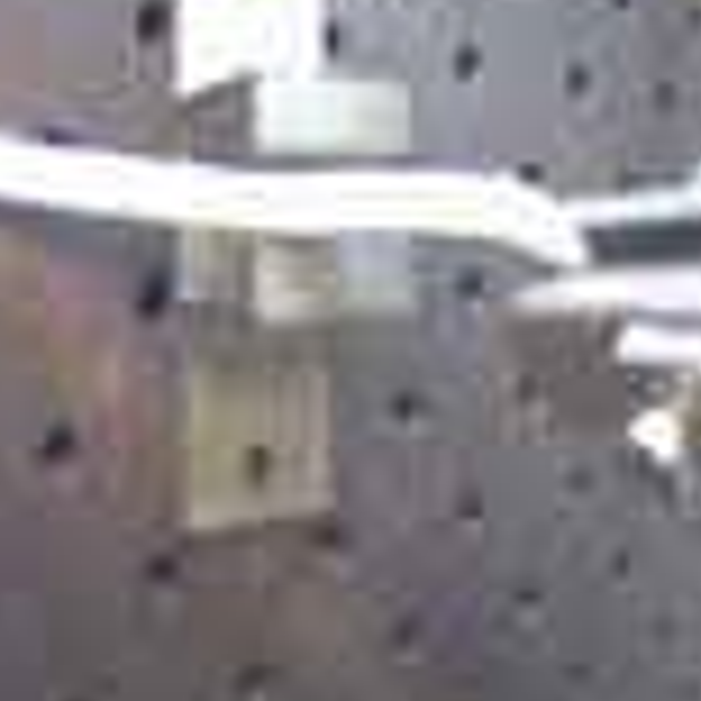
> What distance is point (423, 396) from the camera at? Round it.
Around 7 inches.
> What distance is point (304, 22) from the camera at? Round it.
Around 6 inches.
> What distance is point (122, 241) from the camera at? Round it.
Around 6 inches.
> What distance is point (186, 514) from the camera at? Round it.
Around 6 inches.
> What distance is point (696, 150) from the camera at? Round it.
Around 9 inches.
